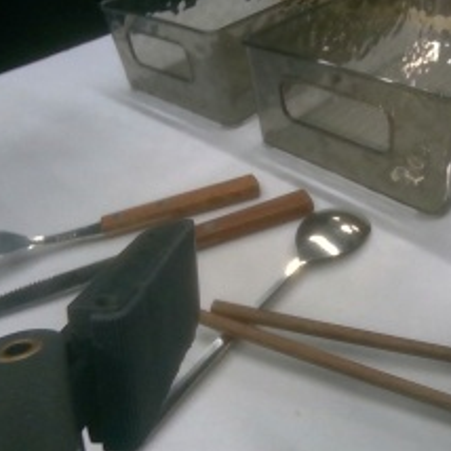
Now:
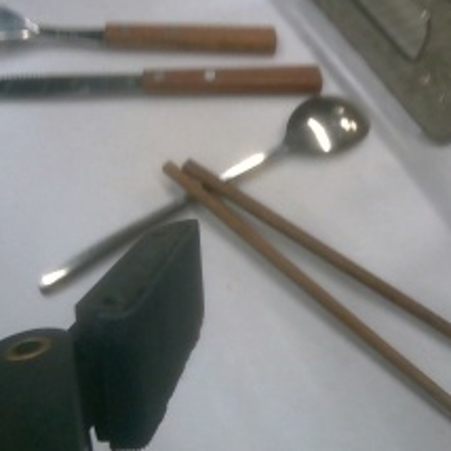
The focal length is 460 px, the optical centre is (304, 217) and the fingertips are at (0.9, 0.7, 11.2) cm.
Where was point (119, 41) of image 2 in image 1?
[116, 227]
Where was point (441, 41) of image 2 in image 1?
[405, 126]
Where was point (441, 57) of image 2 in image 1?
[410, 140]
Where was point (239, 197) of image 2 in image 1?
[275, 317]
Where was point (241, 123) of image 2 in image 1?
[252, 258]
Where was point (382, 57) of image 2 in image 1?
[355, 167]
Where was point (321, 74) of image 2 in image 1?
[309, 195]
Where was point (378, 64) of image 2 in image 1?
[354, 173]
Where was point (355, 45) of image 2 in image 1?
[327, 167]
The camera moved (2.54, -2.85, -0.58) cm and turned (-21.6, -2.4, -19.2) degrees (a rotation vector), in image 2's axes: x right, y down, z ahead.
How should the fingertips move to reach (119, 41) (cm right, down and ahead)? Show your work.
In image 1: (116, 227)
Lens distortion: small
Without the rotation = (116, 227) rotated by (21.6, 2.4, 19.2) degrees = (160, -16)
Disparity in y = -16 - 41 = -57 px
Pixels from centre = -16 - 217 = -233 px
Depth = (focal length * move down - pixels from centre * move ahead) / disparity = (460 * (-2.85) - (-233) * (-0.58)) / (-57) = (-1311 - 135.14) / (-57) = -1446.14 / (-57) = 25.4 cm
Right of the camera: about -10.3 cm
Down from the camera: about -9.8 cm
From the fingertips = (right, down, depth) - fingertips = (-10.3, -9.8, 25.4) - (0.9, 0.7, 11.2) = (-11.2, -10.5, 14.2) cm
Is that point where the fingertips would close? no
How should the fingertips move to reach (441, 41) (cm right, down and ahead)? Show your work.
In image 1: (405, 126)
Lens distortion: small
Without the rotation = (405, 126) rotated by (21.6, 2.4, 19.2) degrees = (502, -26)
Disparity in y = -26 - 41 = -67 px
Pixels from centre = -26 - 217 = -243 px
Depth = (focal length * move down - pixels from centre * move ahead) / disparity = (460 * (-2.85) - (-243) * (-0.58)) / (-67) = (-1311 - 140.94) / (-67) = -1451.94 / (-67) = 21.7 cm
Right of the camera = (x - centre x) * depth / focal length = (441 - 304) * 21.7 / 460 = 6.5 cm
Down from the camera = (y - centre y) * depth / focal length = (41 - 217) * 21.7 / 460 = -8.3 cm
From the fingertips = (right, down, depth) - fingertips = (6.5, -8.3, 21.7) - (0.9, 0.7, 11.2) = (5.6, -9.0, 10.5) cm
Is that point where the fingertips would close? no
